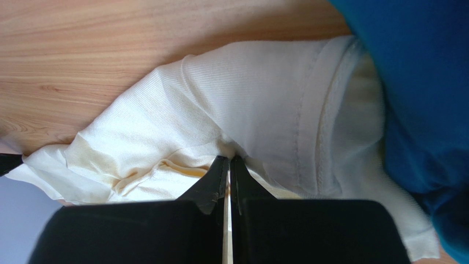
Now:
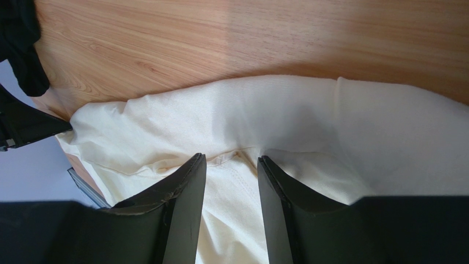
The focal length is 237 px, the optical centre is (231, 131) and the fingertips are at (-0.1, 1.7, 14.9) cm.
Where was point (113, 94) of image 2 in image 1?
[45, 125]
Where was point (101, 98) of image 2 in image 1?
[40, 133]
